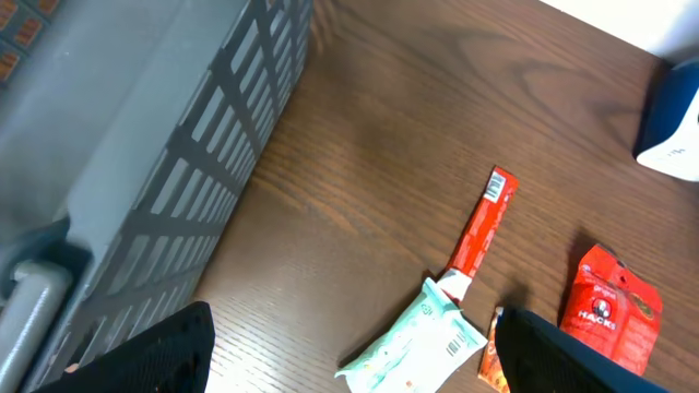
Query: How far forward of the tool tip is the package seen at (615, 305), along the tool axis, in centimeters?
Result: 18.7 centimeters
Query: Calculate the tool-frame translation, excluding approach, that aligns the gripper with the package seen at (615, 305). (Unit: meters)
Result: Right 0.254 meters, then down 0.170 meters
